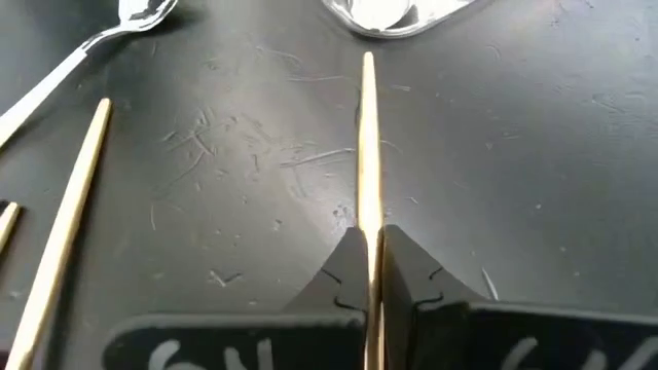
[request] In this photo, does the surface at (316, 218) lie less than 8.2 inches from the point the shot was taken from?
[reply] Yes
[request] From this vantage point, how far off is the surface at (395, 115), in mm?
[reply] Along the camera's viewing axis, the surface at (395, 115) is 117 millimeters out.
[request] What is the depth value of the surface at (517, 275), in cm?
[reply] The surface at (517, 275) has a depth from the camera of 9.6 centimeters.
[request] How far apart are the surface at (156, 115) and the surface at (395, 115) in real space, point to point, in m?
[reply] The Euclidean distance from the surface at (156, 115) to the surface at (395, 115) measures 0.084 meters.
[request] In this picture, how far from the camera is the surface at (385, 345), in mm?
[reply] Looking through the camera, the surface at (385, 345) is about 86 millimeters away.
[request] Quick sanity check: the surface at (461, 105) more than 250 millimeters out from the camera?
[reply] No
